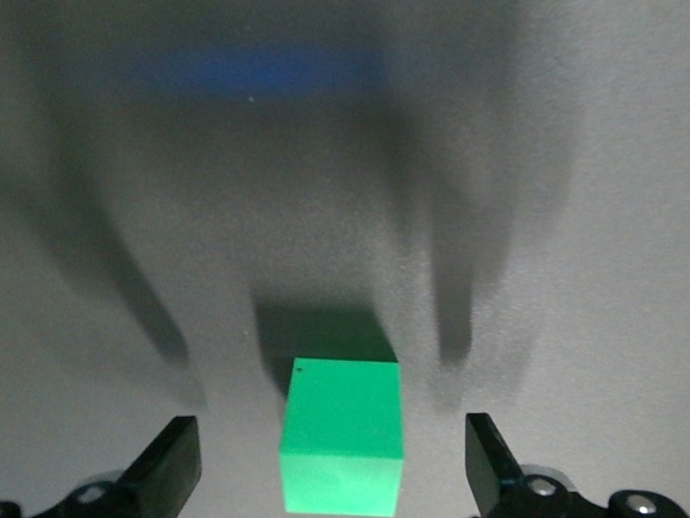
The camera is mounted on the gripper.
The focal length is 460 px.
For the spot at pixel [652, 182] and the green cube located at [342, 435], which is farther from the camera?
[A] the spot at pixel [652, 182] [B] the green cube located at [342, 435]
[B]
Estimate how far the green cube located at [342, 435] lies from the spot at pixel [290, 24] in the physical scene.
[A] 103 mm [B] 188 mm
[A]
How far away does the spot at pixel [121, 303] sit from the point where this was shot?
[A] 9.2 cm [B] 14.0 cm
[B]
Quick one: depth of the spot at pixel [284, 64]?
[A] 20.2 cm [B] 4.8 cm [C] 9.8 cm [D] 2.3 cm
[C]
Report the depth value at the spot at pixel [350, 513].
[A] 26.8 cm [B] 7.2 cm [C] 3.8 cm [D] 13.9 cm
[D]
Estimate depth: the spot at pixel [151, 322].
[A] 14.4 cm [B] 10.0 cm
[A]
